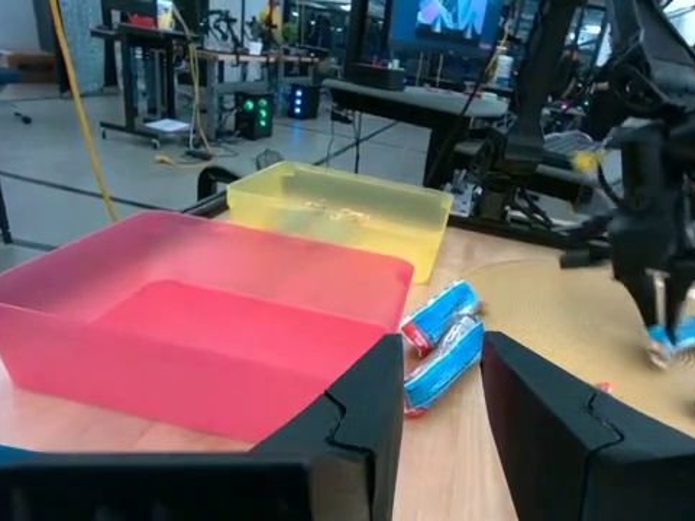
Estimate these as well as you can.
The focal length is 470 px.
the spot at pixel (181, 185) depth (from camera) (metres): 3.07
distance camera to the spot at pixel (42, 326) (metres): 0.28
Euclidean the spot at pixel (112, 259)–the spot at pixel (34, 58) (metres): 5.23
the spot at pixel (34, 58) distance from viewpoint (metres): 4.55
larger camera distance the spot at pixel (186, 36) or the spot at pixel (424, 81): spot at pixel (186, 36)
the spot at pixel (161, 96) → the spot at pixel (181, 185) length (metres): 1.22
